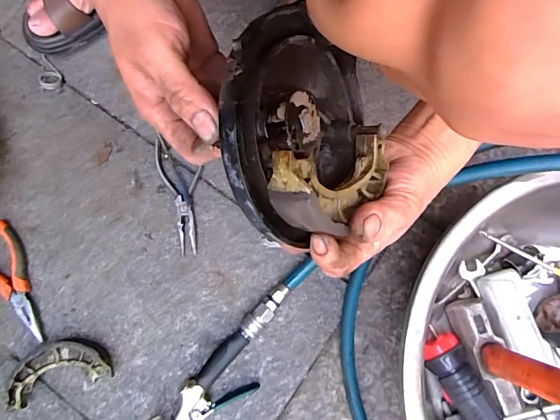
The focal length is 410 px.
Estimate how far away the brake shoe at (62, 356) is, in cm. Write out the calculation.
Edges: (6, 393), (110, 355)
Physical size parallel to the image plane ≈ 12.7 cm
Size in pixels = √((110 − 6)² + (393 − 355)²) = 111 px
Depth = focal length × physical size / size in pixels = 410 × 12.7 / 111 = 46.9 cm
